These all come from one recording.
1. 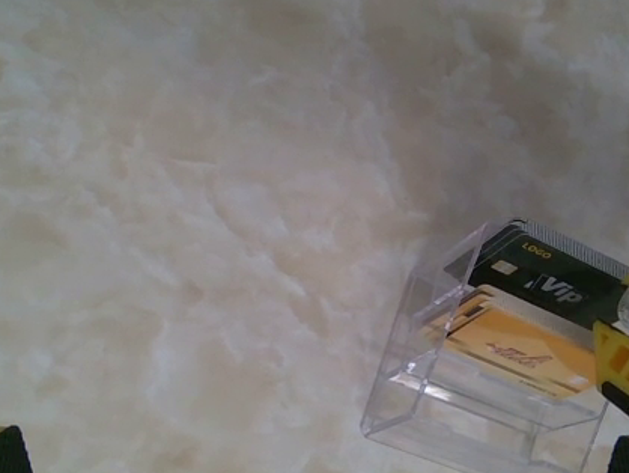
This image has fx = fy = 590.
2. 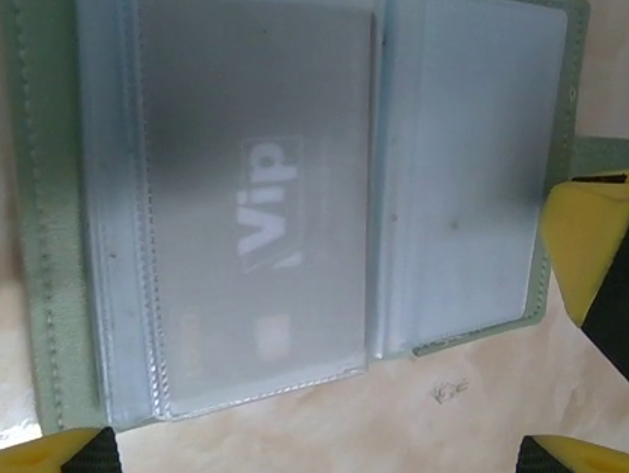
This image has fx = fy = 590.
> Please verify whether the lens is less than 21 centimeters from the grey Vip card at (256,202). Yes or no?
yes
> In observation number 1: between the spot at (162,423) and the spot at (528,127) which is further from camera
the spot at (528,127)
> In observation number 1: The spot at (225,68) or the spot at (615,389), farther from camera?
the spot at (225,68)
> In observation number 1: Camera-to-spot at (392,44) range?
35.9 centimeters
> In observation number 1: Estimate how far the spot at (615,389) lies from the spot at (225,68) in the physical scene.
24.6 centimeters
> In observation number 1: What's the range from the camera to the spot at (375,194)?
34.1 centimeters
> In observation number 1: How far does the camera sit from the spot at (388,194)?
34.3 centimeters
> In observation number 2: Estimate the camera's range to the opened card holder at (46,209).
11.5 centimeters
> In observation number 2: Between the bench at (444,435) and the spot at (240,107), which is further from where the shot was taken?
the bench at (444,435)
